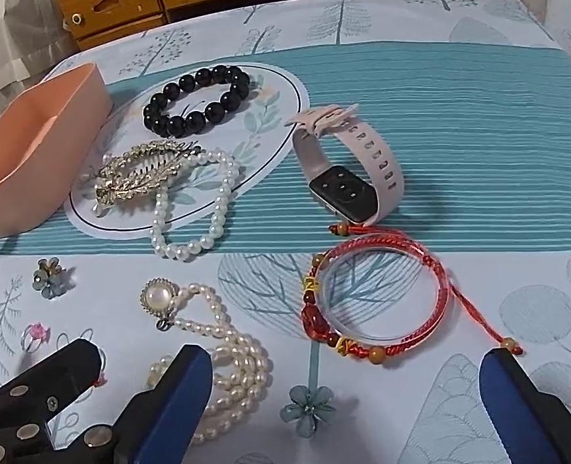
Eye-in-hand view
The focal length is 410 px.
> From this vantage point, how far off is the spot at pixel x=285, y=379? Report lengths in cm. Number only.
16
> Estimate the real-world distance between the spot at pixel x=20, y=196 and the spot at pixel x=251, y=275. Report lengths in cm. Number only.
19
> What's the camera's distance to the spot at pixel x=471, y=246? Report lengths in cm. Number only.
18
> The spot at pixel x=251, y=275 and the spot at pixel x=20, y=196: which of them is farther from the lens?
spot at pixel x=20, y=196
